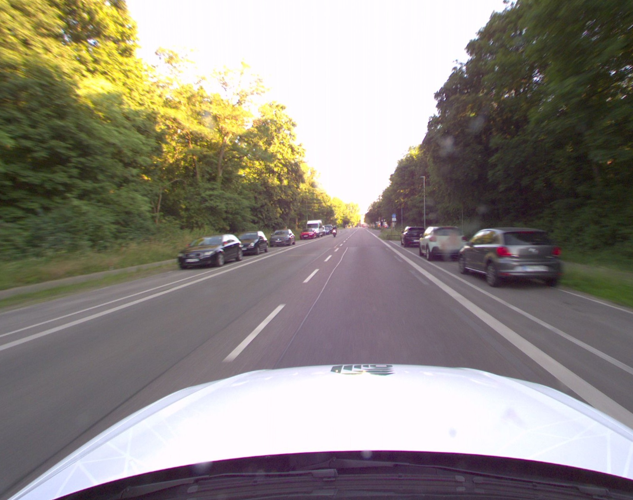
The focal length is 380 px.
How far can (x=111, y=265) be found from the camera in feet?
62.3

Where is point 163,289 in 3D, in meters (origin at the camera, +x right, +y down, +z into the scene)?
(-4.06, 1.02, 10.83)

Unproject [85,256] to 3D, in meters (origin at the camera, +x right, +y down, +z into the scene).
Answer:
(-10.23, 0.23, 18.26)

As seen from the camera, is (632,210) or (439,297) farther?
(632,210)

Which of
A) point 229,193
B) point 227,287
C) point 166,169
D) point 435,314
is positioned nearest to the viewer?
point 435,314

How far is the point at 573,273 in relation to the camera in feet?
30.6

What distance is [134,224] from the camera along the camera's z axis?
23.4 metres

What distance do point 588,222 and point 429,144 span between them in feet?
36.2

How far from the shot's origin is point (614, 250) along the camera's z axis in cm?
1343

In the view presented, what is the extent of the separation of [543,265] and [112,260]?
18693mm

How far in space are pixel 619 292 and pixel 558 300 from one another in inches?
59.6

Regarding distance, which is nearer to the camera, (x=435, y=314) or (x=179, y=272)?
(x=435, y=314)

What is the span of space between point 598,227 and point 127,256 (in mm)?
21872

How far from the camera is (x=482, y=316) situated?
605 cm

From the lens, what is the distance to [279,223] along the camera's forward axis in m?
57.9

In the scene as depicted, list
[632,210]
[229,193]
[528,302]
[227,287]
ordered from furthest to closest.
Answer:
[229,193], [632,210], [227,287], [528,302]

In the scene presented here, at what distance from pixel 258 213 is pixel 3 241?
39829mm

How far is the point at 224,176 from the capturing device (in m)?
38.6

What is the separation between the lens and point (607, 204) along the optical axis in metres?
14.3

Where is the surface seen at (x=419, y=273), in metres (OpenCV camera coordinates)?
(3.22, 0.70, 11.49)

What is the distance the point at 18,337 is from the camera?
659cm

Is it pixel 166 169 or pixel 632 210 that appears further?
pixel 166 169

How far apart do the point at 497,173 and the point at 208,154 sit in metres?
25.7
